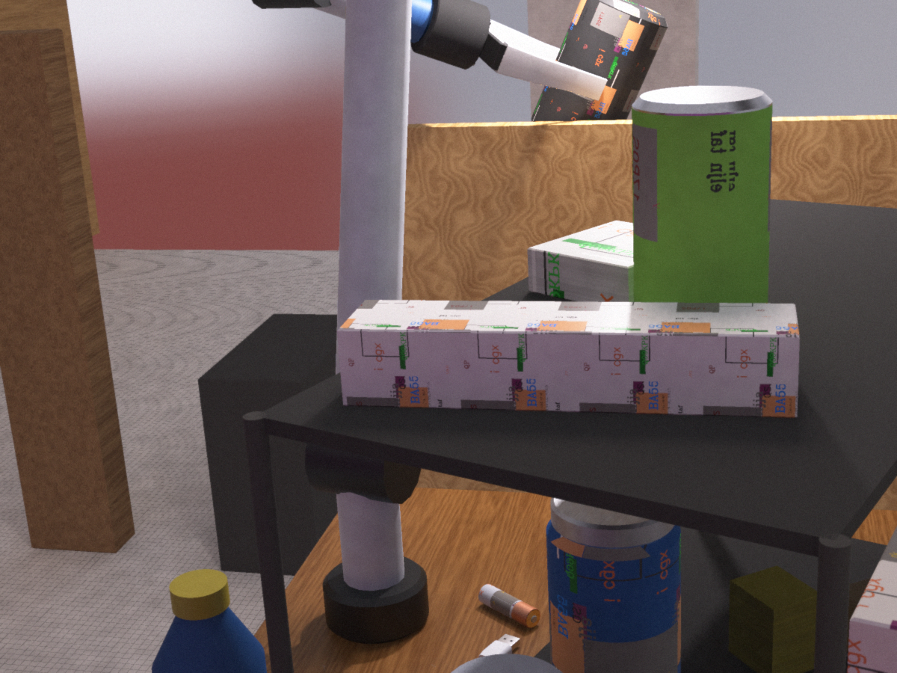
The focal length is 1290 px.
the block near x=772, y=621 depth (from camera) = 0.794 meters
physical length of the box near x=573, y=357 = 0.200 meters
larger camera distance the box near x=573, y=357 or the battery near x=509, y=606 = the battery
